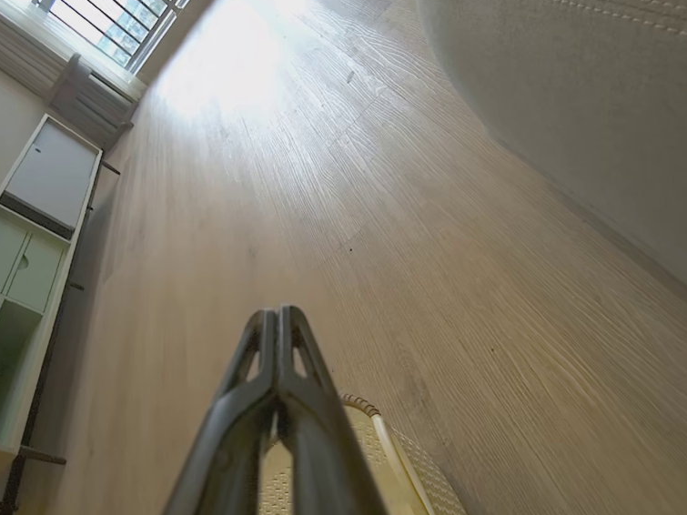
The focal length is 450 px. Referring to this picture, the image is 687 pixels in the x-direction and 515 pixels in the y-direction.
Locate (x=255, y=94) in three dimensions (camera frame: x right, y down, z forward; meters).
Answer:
(-0.312, -0.579, 1.549)

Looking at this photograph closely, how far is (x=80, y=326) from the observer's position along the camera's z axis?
1.719 meters

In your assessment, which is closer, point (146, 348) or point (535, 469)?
point (535, 469)

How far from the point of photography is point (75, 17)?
3.156 metres

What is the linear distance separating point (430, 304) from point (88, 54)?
11.545 feet

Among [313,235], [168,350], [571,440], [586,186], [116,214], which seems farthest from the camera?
[116,214]

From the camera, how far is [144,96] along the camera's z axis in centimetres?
321.1

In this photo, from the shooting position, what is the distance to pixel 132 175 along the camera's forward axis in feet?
7.539

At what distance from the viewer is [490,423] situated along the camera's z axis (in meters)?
0.520

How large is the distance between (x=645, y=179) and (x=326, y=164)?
79.0 centimetres

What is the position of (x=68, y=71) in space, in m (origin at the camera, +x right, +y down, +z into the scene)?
(-1.887, -1.289, 2.806)

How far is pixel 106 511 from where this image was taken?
95.7 centimetres

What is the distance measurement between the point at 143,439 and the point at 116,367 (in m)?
0.373

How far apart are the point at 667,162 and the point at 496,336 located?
0.359 metres

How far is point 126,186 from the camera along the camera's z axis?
7.549 feet

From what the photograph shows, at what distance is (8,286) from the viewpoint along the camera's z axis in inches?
54.71

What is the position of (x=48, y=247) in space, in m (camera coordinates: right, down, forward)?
(-1.181, -0.040, 1.645)

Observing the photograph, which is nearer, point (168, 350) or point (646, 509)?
point (646, 509)

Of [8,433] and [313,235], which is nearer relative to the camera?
[313,235]

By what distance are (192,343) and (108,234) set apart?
1356mm

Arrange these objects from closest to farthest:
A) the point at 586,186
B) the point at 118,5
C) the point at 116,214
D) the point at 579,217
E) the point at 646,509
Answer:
the point at 586,186 < the point at 646,509 < the point at 579,217 < the point at 116,214 < the point at 118,5

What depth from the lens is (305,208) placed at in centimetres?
97.7

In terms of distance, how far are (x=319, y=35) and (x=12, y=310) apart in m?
1.369
